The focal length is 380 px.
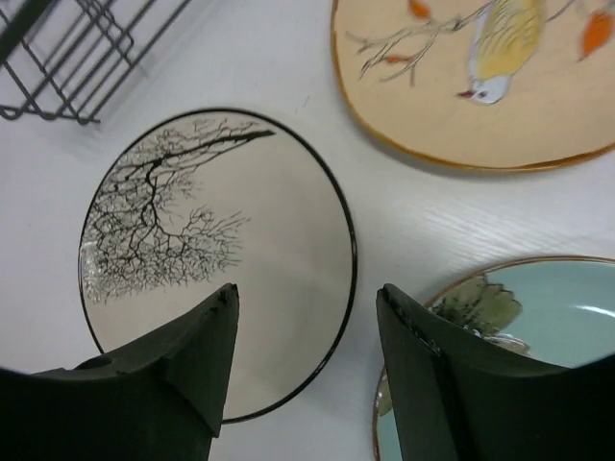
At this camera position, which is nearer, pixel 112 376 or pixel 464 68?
pixel 112 376

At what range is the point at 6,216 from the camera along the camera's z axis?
1.148 ft

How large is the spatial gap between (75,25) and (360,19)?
0.259 meters

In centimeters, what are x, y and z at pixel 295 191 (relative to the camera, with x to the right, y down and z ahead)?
(-1.2, -2.9, 26.6)

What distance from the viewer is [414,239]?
241 mm

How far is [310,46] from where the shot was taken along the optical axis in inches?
10.67

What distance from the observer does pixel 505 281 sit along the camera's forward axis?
205mm

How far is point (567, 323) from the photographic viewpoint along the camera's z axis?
21.0 centimetres

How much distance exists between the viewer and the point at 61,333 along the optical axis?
0.321 metres

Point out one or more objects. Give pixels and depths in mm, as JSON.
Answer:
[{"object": "aqua plate", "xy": [519, 336], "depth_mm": 218}, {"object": "cream plate", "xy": [480, 86], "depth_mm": 228}]

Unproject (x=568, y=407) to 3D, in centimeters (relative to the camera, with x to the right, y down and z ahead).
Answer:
(3.0, 2.0, 4.3)

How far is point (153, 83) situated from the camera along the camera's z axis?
31.0 centimetres

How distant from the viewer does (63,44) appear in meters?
0.332

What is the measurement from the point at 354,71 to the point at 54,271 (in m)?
0.301

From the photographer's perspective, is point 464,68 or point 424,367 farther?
point 464,68

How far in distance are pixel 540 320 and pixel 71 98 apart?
0.375 metres

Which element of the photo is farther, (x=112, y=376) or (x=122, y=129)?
(x=122, y=129)

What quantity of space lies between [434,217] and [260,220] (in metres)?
0.119
